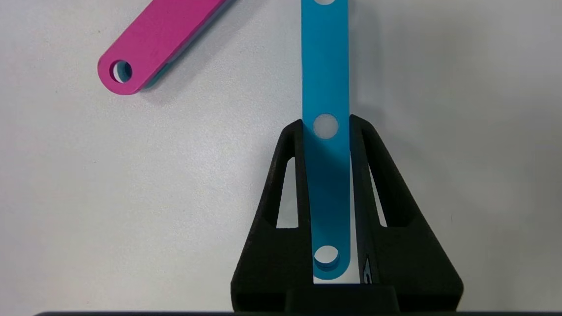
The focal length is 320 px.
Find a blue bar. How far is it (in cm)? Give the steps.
Location: (325, 60)
Edge pixels: (303, 124), (349, 124)
Size in the image = 349 - 303 = 46 px
Real size: about 1.8 cm
Distance from the camera = focal length * real size / size in the image = 320 * 1.8 / 46 = 12.5 cm
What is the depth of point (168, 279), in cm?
15.4
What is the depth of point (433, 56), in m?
0.14
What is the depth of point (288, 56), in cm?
14.3
